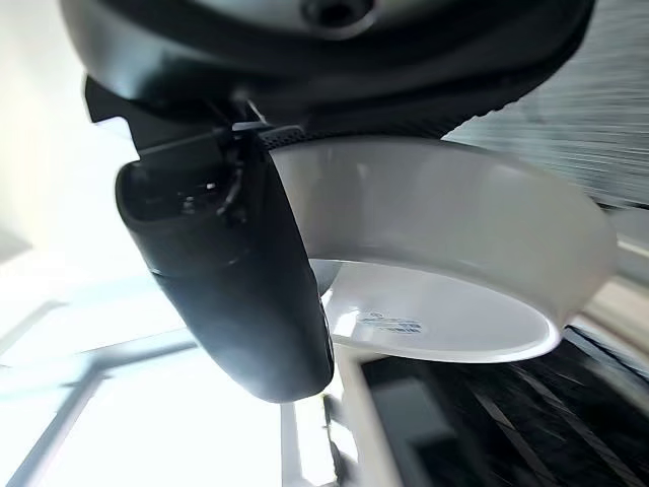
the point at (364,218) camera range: 3.4 inches
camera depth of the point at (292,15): 1.6 inches
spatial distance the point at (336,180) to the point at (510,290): 2.5 inches
